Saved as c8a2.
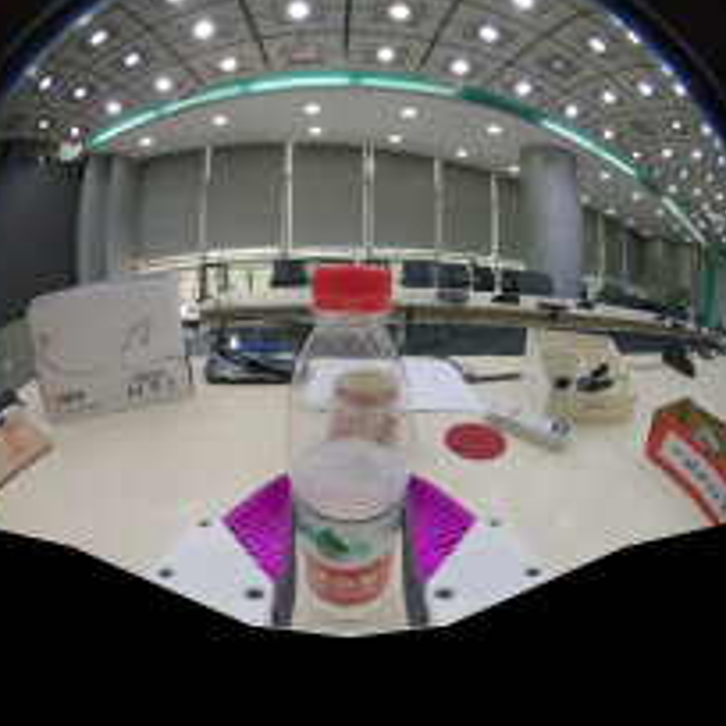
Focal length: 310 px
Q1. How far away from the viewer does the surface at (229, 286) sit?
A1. 460 centimetres

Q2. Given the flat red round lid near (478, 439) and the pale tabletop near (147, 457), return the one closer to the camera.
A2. the pale tabletop

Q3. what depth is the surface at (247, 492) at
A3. 29 centimetres

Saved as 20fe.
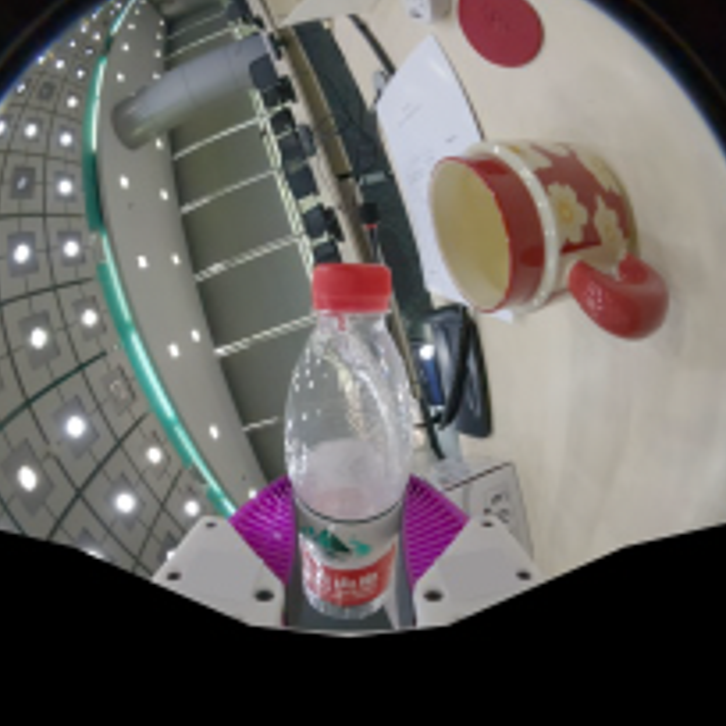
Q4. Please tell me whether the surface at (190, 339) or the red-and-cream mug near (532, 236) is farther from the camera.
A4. the surface at (190, 339)

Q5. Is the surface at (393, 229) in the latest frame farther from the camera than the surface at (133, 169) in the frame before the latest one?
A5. no

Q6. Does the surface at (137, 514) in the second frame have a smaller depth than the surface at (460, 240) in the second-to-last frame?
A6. yes

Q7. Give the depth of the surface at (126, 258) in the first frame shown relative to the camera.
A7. 369 centimetres

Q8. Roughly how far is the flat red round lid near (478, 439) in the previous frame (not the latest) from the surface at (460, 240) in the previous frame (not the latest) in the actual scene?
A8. 571 centimetres

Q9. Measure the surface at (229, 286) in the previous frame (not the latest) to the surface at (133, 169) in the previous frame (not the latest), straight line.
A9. 291 centimetres

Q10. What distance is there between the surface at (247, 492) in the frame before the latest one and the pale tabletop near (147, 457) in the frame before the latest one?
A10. 16 centimetres

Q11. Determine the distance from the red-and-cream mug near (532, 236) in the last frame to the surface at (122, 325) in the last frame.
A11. 365 centimetres

